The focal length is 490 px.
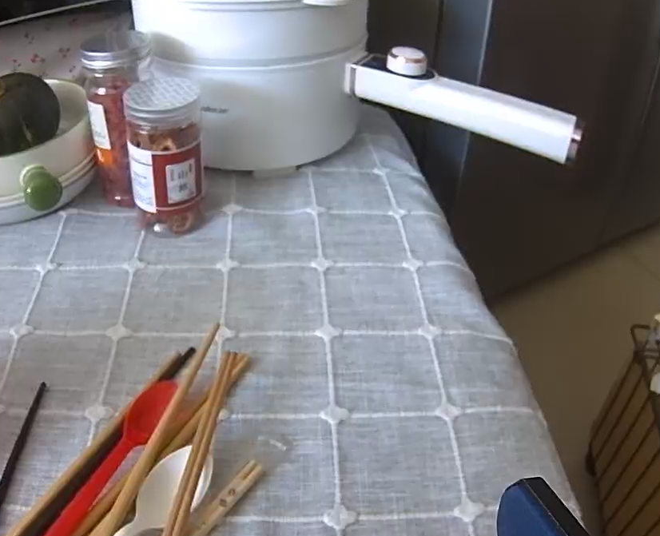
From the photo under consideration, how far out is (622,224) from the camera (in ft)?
3.419

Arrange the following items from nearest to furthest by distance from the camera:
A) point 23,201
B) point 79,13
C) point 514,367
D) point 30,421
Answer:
point 30,421 < point 514,367 < point 23,201 < point 79,13

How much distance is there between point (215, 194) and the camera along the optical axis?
0.520 metres

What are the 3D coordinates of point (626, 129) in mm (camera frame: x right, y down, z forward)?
(480, -226, 846)

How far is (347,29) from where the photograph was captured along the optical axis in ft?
1.611

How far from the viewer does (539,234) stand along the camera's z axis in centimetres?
85.4

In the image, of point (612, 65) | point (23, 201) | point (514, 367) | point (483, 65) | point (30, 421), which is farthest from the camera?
point (612, 65)

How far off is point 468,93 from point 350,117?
12.9 cm

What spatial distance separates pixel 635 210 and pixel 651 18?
1.409 ft

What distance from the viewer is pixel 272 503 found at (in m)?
0.301

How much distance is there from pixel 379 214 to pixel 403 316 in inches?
4.96

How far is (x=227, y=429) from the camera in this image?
1.107 feet

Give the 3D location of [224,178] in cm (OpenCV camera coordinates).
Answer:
(-9.8, -8.5, 54.3)

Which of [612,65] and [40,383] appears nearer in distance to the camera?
[40,383]

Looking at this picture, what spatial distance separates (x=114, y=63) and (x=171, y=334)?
21.7cm

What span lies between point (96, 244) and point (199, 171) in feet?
0.345

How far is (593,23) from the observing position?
0.648m

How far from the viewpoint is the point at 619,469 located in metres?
0.572

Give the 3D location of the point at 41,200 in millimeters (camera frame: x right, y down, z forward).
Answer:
(-220, -55, 414)

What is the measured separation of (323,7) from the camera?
17.80 inches

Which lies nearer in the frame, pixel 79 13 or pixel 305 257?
pixel 305 257

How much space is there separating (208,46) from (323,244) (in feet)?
0.621

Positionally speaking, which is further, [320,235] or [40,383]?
[320,235]
